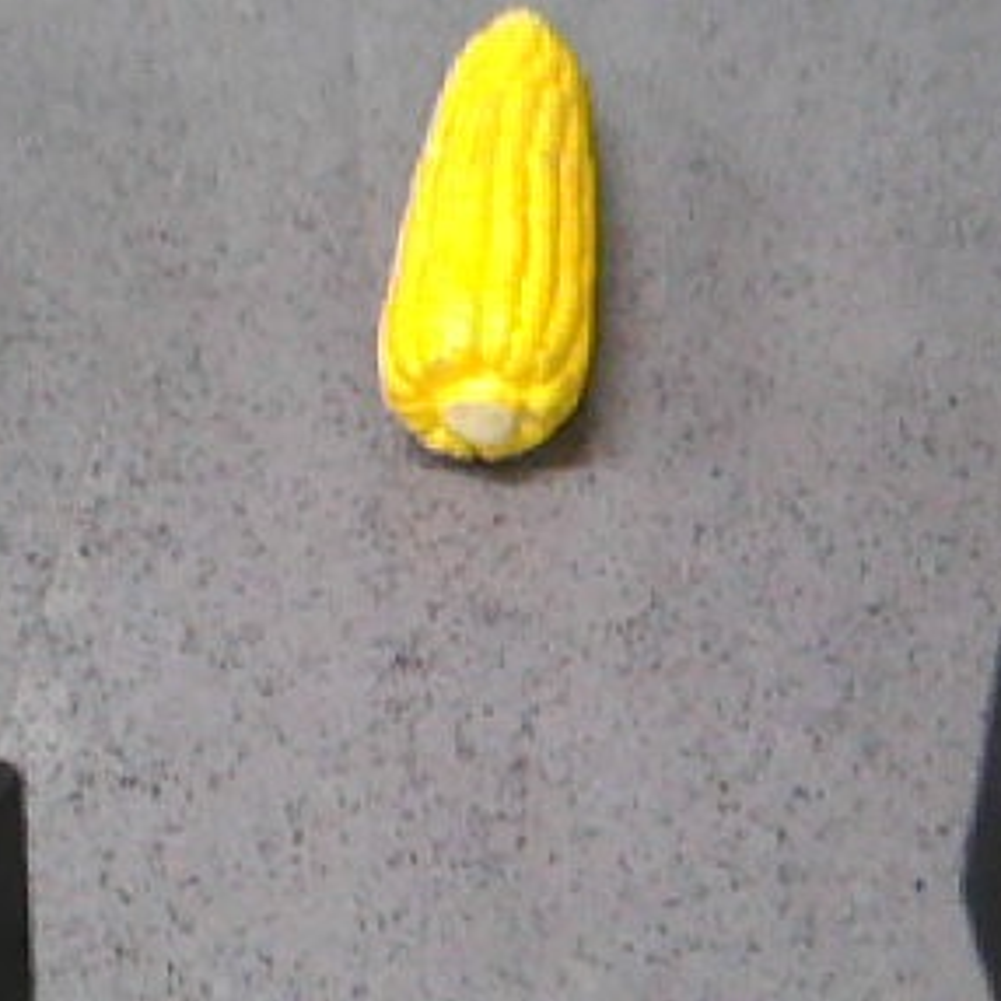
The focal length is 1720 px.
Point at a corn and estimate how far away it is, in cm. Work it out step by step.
Position in the image: (498, 236)
Opposite edges: (401, 231), (600, 240)
Apparent span = √((600 - 401)² + (240 - 231)²) = 199 px
Actual span ≈ 5.1 cm
Distance = focal length × actual span / apparent span = 1720 × 5.1 / 199 = 44.1 cm
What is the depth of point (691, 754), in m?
0.357
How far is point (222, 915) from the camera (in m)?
0.331
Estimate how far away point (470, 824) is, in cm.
34.5
